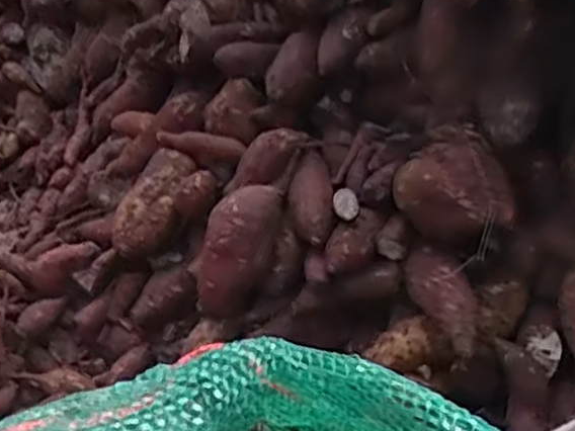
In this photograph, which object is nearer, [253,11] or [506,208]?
[506,208]

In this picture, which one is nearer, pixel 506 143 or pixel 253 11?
pixel 506 143

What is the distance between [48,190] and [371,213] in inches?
19.08

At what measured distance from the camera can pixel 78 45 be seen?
1112 millimetres

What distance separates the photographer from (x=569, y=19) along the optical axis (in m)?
0.589

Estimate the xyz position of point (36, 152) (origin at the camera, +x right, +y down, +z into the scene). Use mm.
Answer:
(-365, -92, 1049)

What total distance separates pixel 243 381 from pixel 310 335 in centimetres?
44.7

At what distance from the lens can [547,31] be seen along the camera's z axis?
63.3 centimetres

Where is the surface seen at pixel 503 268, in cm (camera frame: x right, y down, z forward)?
(20.7, 5.1, 68.8)

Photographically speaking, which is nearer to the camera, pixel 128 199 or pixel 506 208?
pixel 506 208

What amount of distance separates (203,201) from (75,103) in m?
0.433

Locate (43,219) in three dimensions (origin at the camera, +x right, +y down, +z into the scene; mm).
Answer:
(-310, 5, 911)

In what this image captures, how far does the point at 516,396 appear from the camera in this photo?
2.098 feet

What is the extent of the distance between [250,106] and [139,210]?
0.175 metres

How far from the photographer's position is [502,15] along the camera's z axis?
0.641m

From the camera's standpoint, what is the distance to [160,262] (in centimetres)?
80.8

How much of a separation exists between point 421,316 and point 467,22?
282mm

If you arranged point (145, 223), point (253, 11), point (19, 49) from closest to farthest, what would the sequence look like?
1. point (145, 223)
2. point (253, 11)
3. point (19, 49)

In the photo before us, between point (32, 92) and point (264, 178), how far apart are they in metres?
0.557

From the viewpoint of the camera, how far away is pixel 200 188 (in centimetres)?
76.4

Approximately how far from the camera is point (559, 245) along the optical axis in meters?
0.663

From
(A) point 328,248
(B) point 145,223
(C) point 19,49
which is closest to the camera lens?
(A) point 328,248

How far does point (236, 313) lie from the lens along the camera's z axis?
2.362 ft
